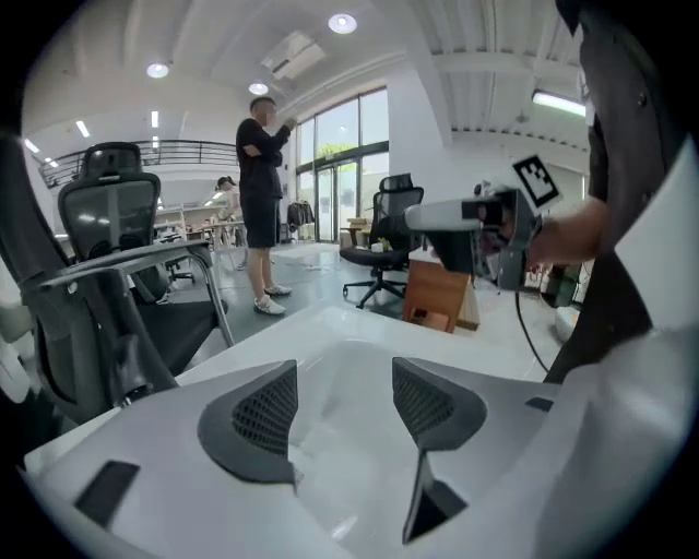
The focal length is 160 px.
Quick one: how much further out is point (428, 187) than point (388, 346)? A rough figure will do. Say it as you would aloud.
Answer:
two hundred forty-eight centimetres
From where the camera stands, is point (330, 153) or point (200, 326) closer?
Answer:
point (200, 326)
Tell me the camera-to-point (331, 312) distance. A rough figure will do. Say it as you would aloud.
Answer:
thirty-four centimetres
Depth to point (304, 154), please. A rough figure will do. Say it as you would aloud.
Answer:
four hundred fifty-seven centimetres
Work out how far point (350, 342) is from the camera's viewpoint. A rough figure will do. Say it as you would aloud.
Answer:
twenty-six centimetres
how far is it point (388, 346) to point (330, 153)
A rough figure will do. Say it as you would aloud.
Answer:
five hundred thirty-five centimetres
